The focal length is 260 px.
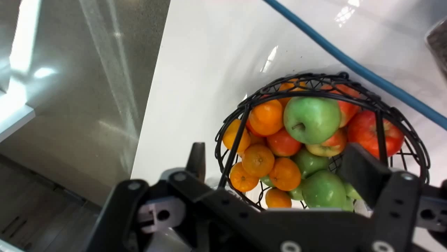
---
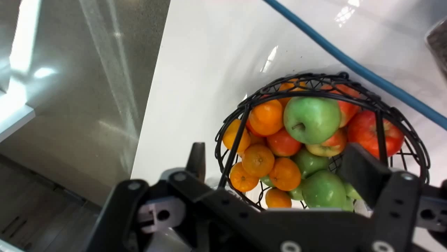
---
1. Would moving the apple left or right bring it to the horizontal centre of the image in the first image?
left
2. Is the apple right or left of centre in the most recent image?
right
